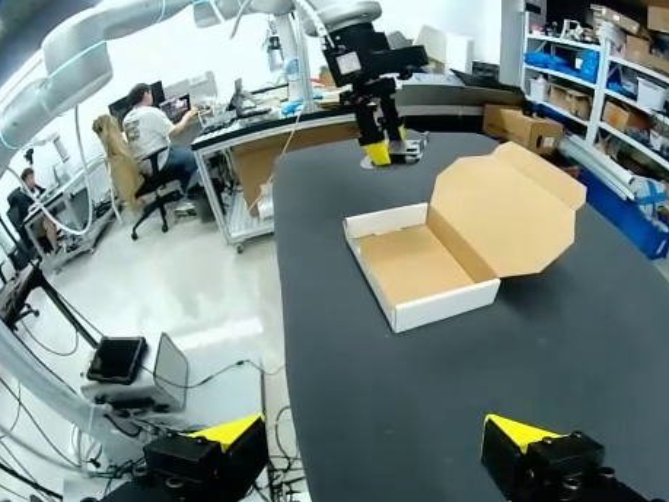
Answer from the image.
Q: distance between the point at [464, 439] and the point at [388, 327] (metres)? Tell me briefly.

About 0.158 m apart.

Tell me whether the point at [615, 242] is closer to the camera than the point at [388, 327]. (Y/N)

N

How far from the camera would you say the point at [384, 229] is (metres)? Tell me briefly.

Maybe 0.491 m.

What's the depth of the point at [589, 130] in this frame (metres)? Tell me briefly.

Somewhere near 2.009 m.

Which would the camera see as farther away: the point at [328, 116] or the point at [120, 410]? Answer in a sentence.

The point at [328, 116] is more distant.

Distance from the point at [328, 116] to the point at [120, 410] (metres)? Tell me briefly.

Roughly 1.624 m.

